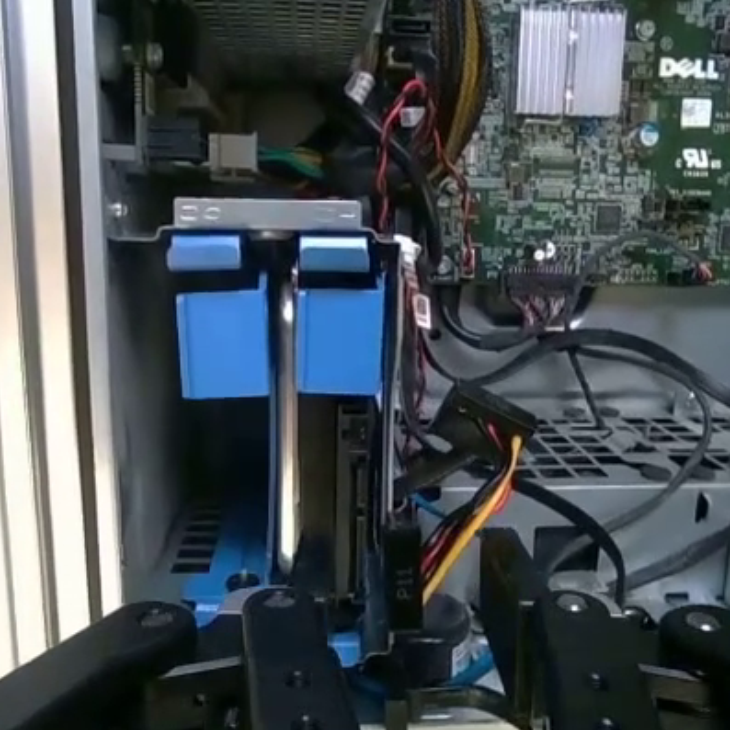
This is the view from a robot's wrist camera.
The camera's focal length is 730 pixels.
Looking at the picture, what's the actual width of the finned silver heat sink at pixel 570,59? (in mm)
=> 44
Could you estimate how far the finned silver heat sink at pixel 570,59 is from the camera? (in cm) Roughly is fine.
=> 30
